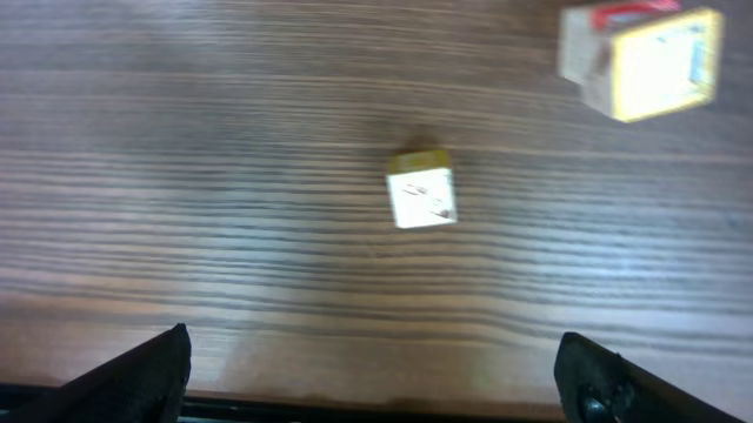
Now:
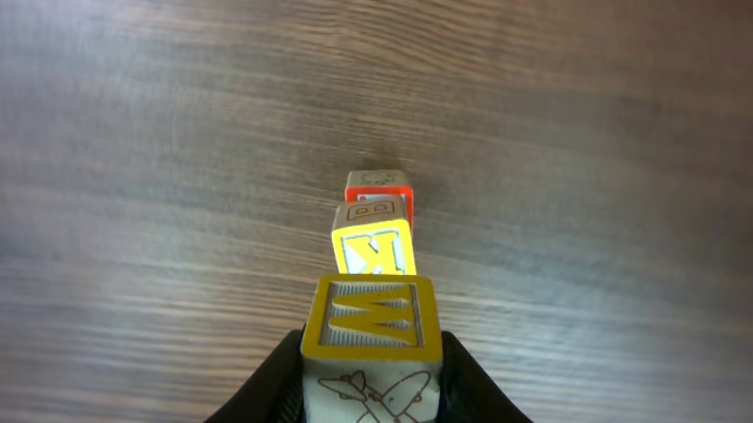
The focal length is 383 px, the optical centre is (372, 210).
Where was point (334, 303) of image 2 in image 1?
moved
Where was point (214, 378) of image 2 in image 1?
[399, 267]
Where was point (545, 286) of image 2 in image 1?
out of view
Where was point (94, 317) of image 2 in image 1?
[285, 210]
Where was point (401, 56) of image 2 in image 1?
out of view
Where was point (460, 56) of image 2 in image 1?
out of view
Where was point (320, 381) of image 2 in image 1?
moved
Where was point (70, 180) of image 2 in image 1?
[264, 61]
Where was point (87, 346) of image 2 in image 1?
[277, 240]
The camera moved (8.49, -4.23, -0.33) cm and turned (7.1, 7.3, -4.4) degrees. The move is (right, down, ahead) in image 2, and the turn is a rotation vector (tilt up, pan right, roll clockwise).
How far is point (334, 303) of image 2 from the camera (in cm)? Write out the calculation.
Same point in image 1: it moved, so can't triangulate
Depth: about 9.1 cm
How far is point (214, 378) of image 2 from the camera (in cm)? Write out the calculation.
Same point in image 1: (399, 267)
Lens distortion: small
With the camera's turn undone = (399, 267) rotated by (-7.1, -7.3, 4.4) degrees = (344, 317)
Parallax in x = 344 - 214 = 130 px
Pixels from centre = 344 - 372 = -28 px
Depth = (focal length * move right - pixels from centre * move ahead) / parallax = (383 * 8.49 - (-28) * (-0.33)) / 130 = (3251.67 - 9.24) / 130 = 3242.43 / 130 = 24.9 cm
